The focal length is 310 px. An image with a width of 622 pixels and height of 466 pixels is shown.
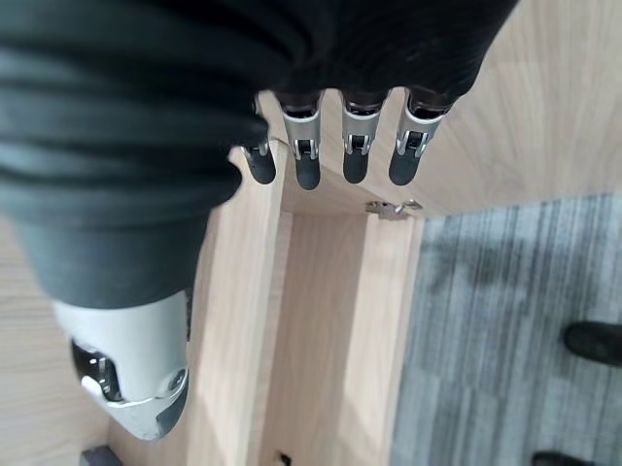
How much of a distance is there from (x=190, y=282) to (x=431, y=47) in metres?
0.081

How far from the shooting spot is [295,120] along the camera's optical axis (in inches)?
5.45

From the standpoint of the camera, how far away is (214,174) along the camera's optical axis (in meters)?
0.063

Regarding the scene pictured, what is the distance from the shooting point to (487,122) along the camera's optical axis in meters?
0.276

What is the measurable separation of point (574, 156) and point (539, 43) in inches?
9.00

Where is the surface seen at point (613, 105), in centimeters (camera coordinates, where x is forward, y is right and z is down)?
(23.4, 24.8, -11.1)

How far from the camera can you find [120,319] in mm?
72

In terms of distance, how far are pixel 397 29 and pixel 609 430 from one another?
2.421ft

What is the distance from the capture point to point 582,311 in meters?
0.524

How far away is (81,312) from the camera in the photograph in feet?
0.226

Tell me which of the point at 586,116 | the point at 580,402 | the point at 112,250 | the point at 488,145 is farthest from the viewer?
the point at 580,402

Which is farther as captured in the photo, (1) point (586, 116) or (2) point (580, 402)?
(2) point (580, 402)

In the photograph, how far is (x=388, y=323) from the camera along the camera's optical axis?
66.0 centimetres

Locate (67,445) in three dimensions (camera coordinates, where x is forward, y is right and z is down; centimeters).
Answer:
(52.1, -39.1, 33.9)

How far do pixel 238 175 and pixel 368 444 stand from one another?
0.776 meters

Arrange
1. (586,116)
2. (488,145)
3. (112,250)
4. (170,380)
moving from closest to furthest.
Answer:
(112,250), (170,380), (586,116), (488,145)

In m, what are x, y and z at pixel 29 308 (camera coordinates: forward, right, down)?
(0.470, -0.409, 0.094)

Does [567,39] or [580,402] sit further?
[580,402]

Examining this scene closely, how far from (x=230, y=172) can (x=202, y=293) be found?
12.45 inches

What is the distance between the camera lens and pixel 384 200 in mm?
548

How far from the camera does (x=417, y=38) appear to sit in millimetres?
68

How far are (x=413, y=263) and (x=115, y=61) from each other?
0.686 m

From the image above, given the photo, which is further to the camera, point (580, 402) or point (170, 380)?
point (580, 402)
